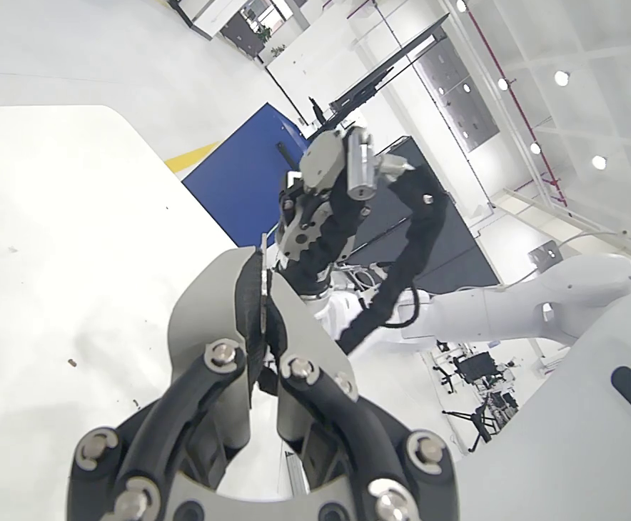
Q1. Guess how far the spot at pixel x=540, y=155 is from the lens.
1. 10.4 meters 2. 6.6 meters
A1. 2.

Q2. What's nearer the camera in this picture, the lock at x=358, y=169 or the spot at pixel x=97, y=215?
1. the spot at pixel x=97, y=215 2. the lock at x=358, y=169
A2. 2.

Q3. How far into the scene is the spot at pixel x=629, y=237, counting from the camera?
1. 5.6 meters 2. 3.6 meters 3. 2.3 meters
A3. 1.

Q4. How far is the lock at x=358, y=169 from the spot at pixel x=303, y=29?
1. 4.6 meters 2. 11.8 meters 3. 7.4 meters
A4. 3.

